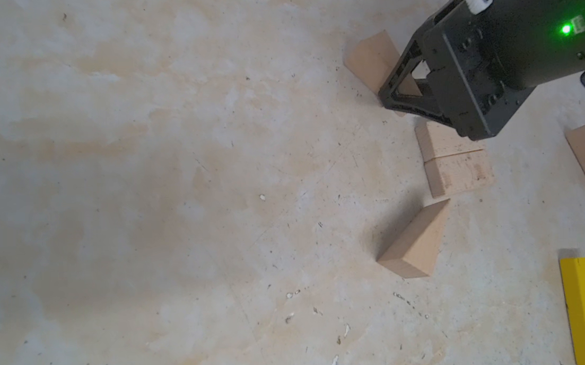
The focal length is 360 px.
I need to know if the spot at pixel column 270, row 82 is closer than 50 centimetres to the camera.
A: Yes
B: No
A
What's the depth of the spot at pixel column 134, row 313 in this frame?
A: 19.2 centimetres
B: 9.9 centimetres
A
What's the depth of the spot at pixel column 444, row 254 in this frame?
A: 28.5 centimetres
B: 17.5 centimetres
A
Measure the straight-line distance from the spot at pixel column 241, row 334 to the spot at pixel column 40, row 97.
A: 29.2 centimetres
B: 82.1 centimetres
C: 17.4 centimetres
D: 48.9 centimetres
C
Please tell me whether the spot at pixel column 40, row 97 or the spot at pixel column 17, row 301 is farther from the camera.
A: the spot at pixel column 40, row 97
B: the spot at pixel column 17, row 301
A
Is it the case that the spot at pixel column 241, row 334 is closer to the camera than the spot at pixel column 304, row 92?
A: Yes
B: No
A
